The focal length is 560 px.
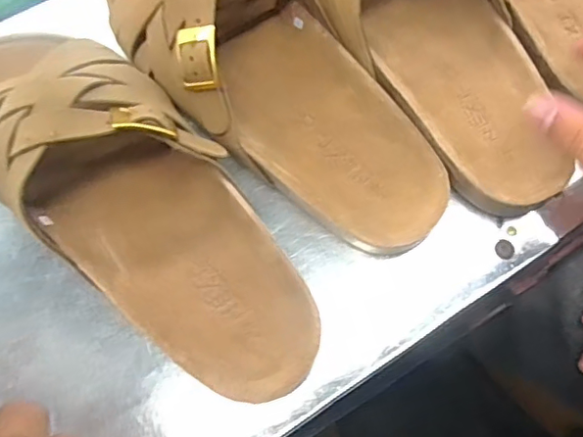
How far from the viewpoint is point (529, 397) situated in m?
0.426

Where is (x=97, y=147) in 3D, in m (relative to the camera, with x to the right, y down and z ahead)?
(-0.108, -0.040, 0.320)

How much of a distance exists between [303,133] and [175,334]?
0.413 feet

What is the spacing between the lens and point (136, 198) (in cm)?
30.5

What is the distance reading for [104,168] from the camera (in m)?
0.314

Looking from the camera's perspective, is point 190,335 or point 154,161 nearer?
point 190,335

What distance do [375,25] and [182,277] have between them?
0.183 m

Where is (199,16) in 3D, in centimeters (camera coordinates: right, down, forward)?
(-4.6, -10.2, 28.2)

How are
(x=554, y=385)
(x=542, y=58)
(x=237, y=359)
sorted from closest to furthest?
(x=237, y=359) < (x=542, y=58) < (x=554, y=385)

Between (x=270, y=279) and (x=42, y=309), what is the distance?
0.122 m

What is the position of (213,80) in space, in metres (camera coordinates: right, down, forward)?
(-0.039, -0.069, 0.282)

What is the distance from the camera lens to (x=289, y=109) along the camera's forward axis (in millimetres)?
320

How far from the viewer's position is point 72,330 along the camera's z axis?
0.991ft

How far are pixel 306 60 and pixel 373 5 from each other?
0.057m

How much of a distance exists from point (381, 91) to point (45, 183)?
18.7 cm

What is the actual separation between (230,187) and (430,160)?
4.20 inches

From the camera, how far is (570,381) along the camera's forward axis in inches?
16.53

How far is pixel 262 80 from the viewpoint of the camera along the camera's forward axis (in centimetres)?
32.4

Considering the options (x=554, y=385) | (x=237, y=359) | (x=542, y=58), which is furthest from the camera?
(x=554, y=385)

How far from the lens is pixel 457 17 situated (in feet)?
1.082

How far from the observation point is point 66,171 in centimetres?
31.1
